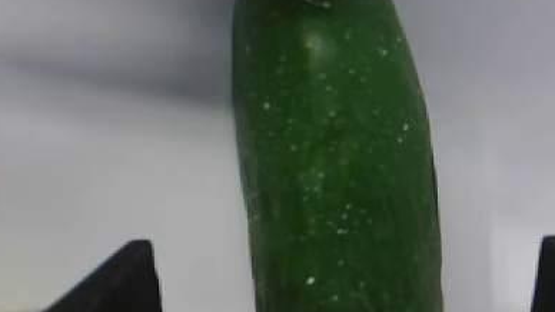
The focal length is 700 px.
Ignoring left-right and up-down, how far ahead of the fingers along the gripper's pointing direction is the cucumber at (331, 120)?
2.4 cm.
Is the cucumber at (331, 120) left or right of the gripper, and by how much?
Left by 0.2 cm.
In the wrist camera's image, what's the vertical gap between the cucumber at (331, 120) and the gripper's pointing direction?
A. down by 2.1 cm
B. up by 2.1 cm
B.
